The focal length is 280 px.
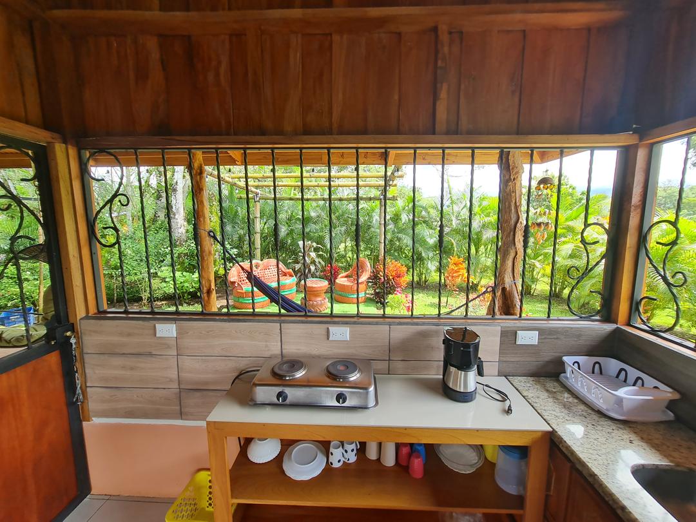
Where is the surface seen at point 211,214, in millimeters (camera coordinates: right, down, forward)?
(-3229, -1092, 6672)

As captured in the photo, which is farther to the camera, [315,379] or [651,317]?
[651,317]

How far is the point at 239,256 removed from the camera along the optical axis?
6051 millimetres

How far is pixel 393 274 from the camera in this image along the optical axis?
5031 millimetres

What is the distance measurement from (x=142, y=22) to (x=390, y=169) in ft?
12.8

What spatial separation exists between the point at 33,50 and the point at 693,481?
2909 mm

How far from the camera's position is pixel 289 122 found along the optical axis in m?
1.30

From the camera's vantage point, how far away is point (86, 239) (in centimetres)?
141

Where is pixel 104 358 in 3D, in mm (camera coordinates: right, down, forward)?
(-1221, 490, 1413)

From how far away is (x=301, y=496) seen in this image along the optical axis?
42.6 inches

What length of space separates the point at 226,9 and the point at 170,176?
23.9ft

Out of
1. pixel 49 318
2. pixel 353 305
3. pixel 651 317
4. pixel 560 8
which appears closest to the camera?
pixel 560 8

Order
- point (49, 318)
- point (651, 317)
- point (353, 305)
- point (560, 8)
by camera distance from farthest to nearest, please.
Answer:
point (353, 305) > point (651, 317) > point (49, 318) > point (560, 8)

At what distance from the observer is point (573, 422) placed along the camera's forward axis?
1.00 m

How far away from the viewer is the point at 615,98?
49.1 inches

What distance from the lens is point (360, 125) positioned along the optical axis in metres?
1.30

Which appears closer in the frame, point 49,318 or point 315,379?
point 315,379

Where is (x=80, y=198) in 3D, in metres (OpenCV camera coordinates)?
(-1.30, -0.31, 1.37)

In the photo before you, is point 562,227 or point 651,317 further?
point 562,227

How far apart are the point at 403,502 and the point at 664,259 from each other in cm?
139

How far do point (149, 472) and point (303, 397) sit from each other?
115cm

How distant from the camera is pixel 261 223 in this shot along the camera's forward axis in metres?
7.30

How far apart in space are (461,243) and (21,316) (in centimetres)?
672
